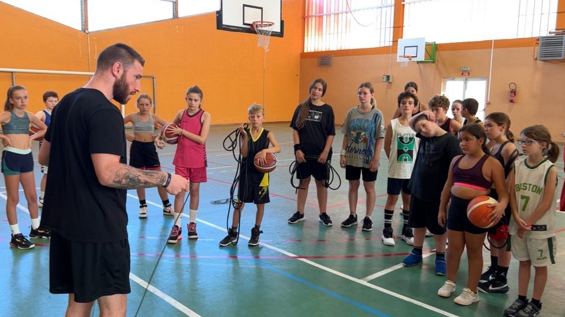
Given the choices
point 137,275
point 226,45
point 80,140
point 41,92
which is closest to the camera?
point 80,140

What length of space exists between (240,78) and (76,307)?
743 inches

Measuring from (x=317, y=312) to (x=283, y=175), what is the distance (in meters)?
5.66

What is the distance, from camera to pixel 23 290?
3549 mm

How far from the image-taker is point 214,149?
12.6 metres

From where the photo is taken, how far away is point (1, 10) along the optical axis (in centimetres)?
1413

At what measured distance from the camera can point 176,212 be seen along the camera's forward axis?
16.3ft

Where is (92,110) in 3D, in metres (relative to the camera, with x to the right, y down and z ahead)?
(-0.88, -0.22, 1.99)

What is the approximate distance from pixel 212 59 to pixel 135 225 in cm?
1496

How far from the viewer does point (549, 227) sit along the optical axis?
3228 mm

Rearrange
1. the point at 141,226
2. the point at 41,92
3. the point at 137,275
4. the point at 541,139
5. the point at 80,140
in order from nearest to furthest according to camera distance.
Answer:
the point at 80,140
the point at 541,139
the point at 137,275
the point at 141,226
the point at 41,92

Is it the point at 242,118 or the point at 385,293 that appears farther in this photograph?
the point at 242,118

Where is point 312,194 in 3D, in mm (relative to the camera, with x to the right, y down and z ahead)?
(511, 612, 7395)

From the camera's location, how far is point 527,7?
49.9 ft

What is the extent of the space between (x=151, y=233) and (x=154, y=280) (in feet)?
4.40

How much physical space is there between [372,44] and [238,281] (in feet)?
58.9

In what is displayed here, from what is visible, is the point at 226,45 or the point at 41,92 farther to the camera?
the point at 226,45

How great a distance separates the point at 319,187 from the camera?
18.1 feet

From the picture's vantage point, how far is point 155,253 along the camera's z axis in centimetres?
446

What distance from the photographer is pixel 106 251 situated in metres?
2.13

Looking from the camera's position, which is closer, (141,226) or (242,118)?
(141,226)

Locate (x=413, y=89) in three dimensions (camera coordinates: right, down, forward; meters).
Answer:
(1.71, -0.91, 5.65)

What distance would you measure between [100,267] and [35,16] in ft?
51.6
